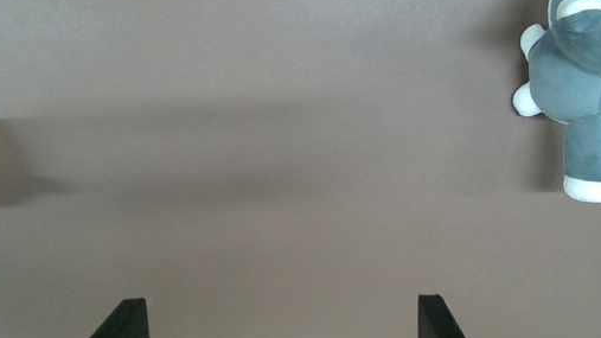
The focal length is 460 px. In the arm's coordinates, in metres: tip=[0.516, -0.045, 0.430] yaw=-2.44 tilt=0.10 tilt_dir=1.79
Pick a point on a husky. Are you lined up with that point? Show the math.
Husky: pixel (596, 46)
Spot straight below the gripper: (317, 116)
Error right in the image: about 0.269 m
Error up in the image: about 0.087 m
Image right, in the arm's axes = (cos(yaw), sin(yaw)) = (cos(-2.44), sin(-2.44)) = (-0.764, -0.645)
Image up, in the arm's axes = (-sin(yaw), cos(yaw)) = (0.645, -0.764)
Move = error right * image right + error up * image up = 0.269 * (-0.764, -0.645) + 0.087 * (0.645, -0.764) = (-0.149, -0.240) m
Target = tip + move = (0.516, -0.045) + (-0.149, -0.240) = (0.367, -0.285) m
Length of the move = sqrt((-0.149)^2 + (-0.240)^2) = 0.282 m
Lined up (within 0.02 m)? 0.282 >= 0.02, so no
